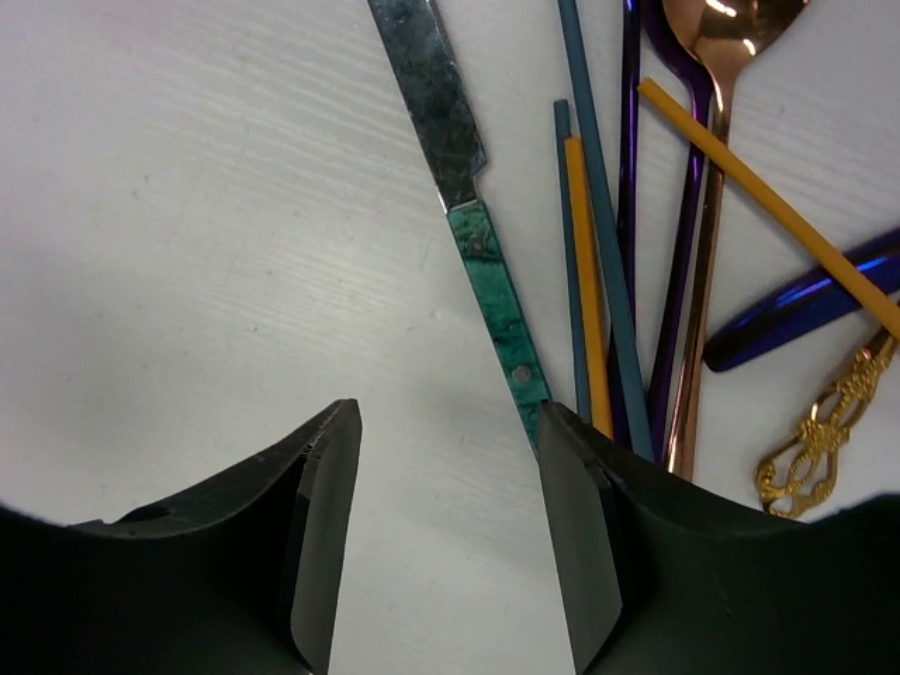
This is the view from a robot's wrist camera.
### Does the dark blue handle at x=807, y=303 sit on the left-hand side of the gripper in this picture? Reply YES or NO.
NO

### What forward distance along the gripper's axis separates the fingertips from the serrated knife at x=411, y=28?
8.0 cm

### How far forward until the jaws are level with the spoon at x=723, y=34?
6.4 cm

### If I wanted my jaws lined up with the serrated knife at x=411, y=28, how far would I slide sideways?
Left: 1.0 cm

### Could you work out how far sideways the hand has to go to line up with the spoon at x=723, y=34?
Right: 6.9 cm

### What's the straight-line gap from fingertip to the gold utensil at x=823, y=432?
12.3 cm

